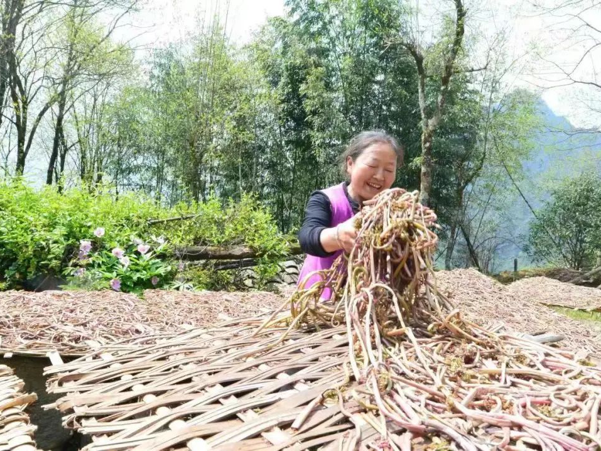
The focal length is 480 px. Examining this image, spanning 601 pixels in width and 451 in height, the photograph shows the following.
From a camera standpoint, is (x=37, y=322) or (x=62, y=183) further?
(x=62, y=183)

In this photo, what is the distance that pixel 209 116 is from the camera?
10.1 m

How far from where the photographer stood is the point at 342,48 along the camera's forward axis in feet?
36.1

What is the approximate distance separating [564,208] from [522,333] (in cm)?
1114

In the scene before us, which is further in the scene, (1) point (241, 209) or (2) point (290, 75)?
(2) point (290, 75)

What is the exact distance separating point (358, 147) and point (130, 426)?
1.32 meters

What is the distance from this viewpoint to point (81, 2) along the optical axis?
1018 cm

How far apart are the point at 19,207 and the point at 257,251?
2379 millimetres

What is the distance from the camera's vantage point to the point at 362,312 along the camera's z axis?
0.96 metres

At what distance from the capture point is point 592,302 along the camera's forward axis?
6.01m

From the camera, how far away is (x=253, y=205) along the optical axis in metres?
6.11

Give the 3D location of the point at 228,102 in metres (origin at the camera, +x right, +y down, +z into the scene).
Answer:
(-1.69, -2.88, 11.18)

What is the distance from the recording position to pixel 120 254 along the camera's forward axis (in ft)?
13.1

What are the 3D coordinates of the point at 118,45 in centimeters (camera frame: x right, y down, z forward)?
(-442, -437, 1162)

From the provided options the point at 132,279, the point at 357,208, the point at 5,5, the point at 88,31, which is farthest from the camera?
the point at 88,31

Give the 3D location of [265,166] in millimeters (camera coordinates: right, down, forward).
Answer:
(-865, -1459, 11796)

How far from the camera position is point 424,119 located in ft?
29.8

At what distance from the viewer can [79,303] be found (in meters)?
2.52

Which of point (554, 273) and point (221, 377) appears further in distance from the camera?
point (554, 273)

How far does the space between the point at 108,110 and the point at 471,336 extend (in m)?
14.6

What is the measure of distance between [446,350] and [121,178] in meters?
14.8

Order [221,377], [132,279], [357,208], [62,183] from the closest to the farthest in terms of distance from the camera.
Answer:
[221,377], [357,208], [132,279], [62,183]

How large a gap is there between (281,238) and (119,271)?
2.12 m
